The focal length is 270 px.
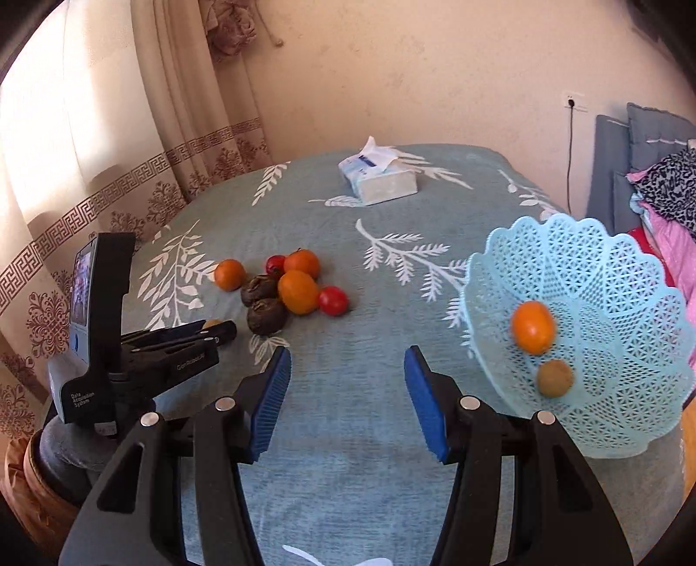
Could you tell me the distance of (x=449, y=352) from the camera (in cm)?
18.8

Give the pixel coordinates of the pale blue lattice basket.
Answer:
[609,270]

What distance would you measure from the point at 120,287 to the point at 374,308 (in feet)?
0.66

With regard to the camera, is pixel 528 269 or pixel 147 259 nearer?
pixel 528 269

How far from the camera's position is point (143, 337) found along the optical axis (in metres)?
0.18

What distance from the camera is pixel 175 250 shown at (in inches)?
16.27

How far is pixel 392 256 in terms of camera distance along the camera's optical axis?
286mm

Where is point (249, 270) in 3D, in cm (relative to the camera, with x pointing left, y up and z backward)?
(12.0, 1.9, -32.4)

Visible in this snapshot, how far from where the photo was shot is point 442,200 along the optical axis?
35.8 centimetres

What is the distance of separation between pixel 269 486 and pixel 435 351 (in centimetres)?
15.4

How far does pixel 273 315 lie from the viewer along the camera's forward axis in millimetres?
235

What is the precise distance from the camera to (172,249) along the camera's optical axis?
1.364 feet

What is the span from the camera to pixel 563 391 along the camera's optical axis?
0.12 metres

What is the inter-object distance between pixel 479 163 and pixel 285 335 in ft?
1.54

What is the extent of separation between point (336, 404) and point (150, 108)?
78.5 cm

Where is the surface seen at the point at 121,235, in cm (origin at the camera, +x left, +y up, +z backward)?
(13.5, 3.0, -11.7)

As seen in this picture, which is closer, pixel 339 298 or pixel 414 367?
pixel 414 367

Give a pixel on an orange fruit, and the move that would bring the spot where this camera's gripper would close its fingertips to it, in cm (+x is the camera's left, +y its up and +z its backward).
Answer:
(533, 327), offset (-13.1, 0.8, -2.2)

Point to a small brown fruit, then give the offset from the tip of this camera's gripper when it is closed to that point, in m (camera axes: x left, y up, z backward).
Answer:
(555,378), offset (-0.138, -0.025, 0.000)
